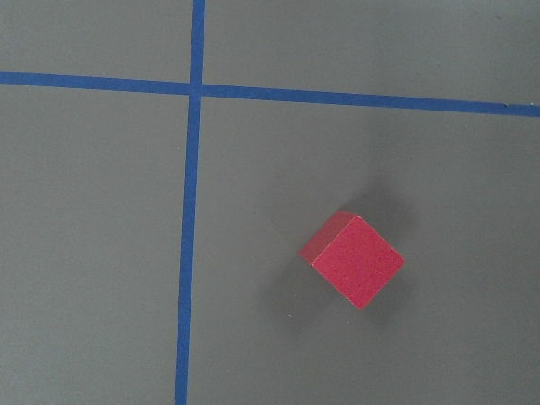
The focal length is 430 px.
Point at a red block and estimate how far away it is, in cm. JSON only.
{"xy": [347, 251], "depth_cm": 31.1}
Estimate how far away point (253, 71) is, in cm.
35.5
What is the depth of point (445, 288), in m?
0.366
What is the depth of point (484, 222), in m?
0.369
